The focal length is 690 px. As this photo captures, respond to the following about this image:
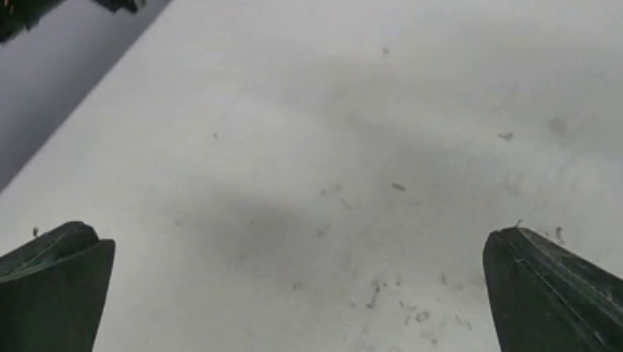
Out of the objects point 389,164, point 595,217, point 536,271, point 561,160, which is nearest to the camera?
point 536,271

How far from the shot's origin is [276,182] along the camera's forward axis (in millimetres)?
590

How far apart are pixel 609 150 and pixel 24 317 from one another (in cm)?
47.3

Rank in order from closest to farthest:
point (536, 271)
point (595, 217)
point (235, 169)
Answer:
point (536, 271), point (595, 217), point (235, 169)

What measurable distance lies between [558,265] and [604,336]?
0.078 feet

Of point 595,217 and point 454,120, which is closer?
point 595,217

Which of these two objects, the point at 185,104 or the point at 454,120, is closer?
the point at 454,120

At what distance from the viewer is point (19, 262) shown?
0.385 feet

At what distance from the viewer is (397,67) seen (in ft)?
2.041

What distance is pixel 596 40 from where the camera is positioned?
22.15 inches

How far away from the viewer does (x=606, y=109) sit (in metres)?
0.521

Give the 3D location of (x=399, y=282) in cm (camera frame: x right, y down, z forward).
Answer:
(6.2, 7.6, 49.6)

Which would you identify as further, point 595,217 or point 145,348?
point 145,348

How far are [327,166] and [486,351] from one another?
0.207 metres

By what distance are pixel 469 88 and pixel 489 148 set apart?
0.224 feet

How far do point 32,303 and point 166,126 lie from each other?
1.911 feet

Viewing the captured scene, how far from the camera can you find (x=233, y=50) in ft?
2.351

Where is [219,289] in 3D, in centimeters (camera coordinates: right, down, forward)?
(-7.2, 8.8, 54.5)

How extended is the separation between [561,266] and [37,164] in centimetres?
68.3

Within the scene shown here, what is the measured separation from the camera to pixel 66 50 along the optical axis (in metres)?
0.769

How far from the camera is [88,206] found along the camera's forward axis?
2.140 ft

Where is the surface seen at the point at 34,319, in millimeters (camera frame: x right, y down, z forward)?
(-44, 23, 111)

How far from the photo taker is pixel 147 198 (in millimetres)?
632
